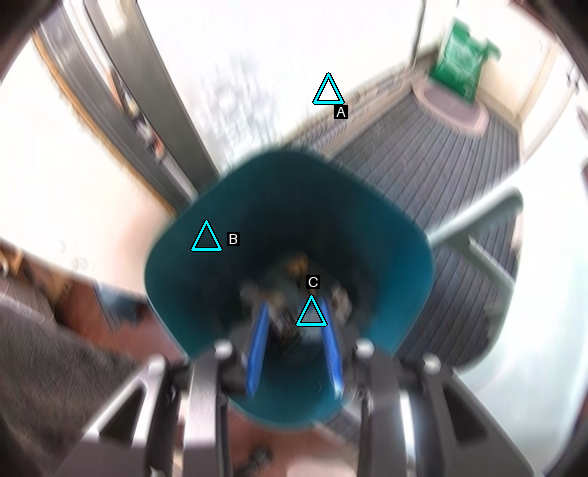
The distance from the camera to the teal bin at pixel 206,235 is 246 mm.
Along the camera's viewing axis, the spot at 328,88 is 390 mm out.
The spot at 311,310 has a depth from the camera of 413 mm.
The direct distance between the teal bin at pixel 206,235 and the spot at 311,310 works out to 252 mm.
